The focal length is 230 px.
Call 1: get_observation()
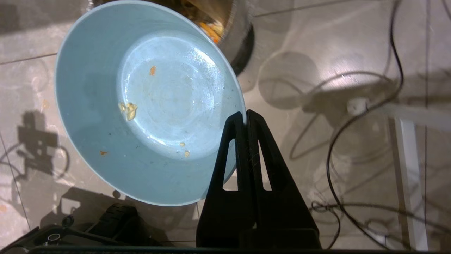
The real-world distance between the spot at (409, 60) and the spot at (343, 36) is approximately 16.1 centimeters.
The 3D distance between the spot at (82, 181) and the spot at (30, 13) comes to 50.5 centimeters.
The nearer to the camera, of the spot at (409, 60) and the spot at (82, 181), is the spot at (409, 60).
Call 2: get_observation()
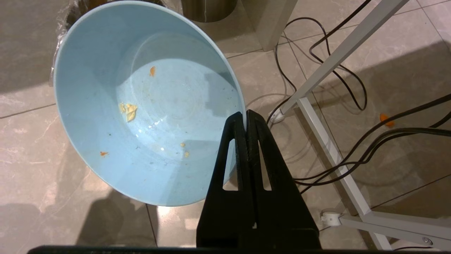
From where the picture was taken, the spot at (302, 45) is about 82.2 centimeters away.
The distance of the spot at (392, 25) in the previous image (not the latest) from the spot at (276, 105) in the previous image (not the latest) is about 31.9 centimeters.
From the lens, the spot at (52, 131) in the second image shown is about 66.0 centimeters away.
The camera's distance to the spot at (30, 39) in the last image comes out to 74.1 centimeters.
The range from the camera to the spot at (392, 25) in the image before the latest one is 52.3 centimeters.
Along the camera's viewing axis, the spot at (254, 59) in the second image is 79.0 centimeters out.
